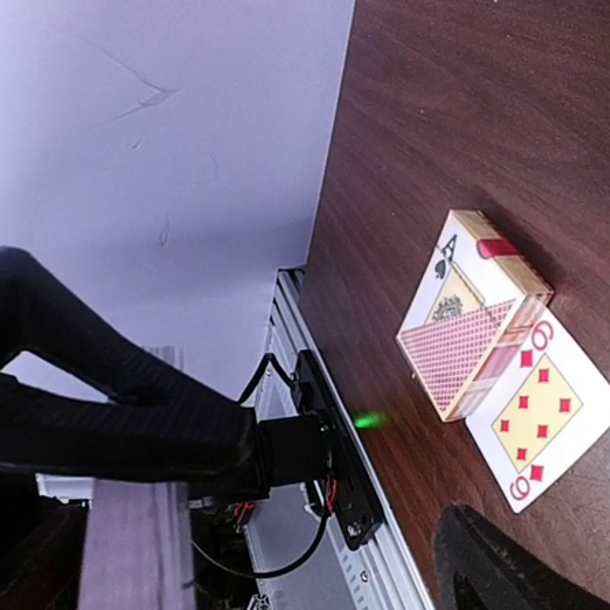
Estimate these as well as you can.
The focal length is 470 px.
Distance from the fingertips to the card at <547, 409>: 0.154 m.
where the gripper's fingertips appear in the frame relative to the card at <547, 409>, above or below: Below.
